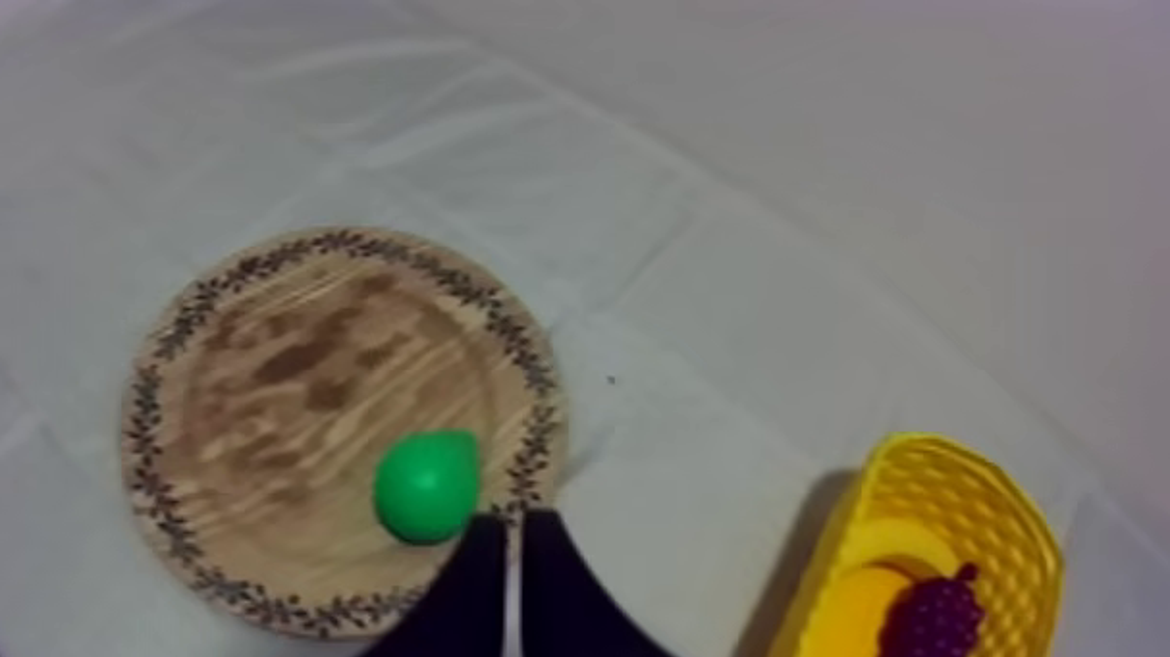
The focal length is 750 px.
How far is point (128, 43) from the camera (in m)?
0.64
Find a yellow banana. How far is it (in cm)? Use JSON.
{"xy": [899, 542], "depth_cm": 45.5}
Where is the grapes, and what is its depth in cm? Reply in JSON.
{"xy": [926, 638], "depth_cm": 42.2}
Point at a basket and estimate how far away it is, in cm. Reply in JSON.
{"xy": [798, 646], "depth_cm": 35.7}
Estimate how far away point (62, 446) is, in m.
0.43
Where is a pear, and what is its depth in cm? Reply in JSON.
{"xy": [428, 482], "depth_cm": 41.1}
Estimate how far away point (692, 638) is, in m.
0.44
